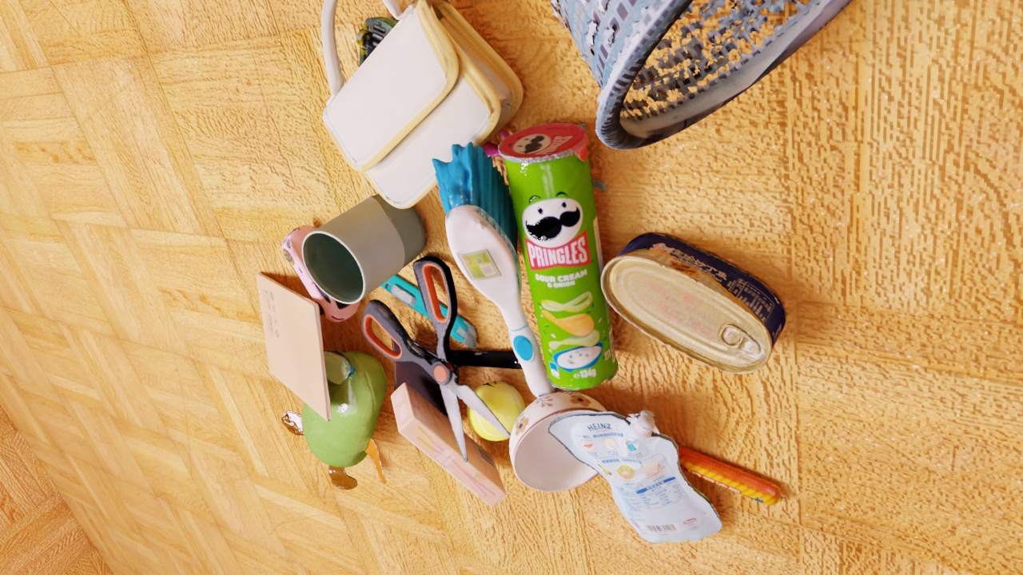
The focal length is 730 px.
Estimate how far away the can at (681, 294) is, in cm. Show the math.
Edge pixels: (610, 259), (774, 344)
Real span ≈ 15.3 cm
Apparent span = √((774 - 610)² + (344 - 259)²) = 185 px
Distance from the camera = focal length × real span / apparent span = 730 × 15.3 / 185 = 60.4 cm
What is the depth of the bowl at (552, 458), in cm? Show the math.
Edge pixels: (557, 391), (557, 491)
Real span ≈ 10.3 cm
Apparent span = 491 - 391 = 100 px
Distance from the camera = focal length × real span / apparent span = 730 × 10.3 / 100 = 75.2 cm
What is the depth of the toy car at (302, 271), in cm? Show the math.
Edge pixels: (293, 229), (344, 320)
Real span ≈ 12.4 cm
Apparent span = √((344 - 293)² + (320 - 229)²) = 104 px
Distance from the camera = focal length × real span / apparent span = 730 × 12.4 / 104 = 87.0 cm
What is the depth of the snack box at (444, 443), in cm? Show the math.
Edge pixels: (390, 397), (505, 495)
Real span ≈ 17.5 cm
Apparent span = √((505 - 390)² + (495 - 397)²) = 151 px
Distance from the camera = focal length × real span / apparent span = 730 × 17.5 / 151 = 84.6 cm
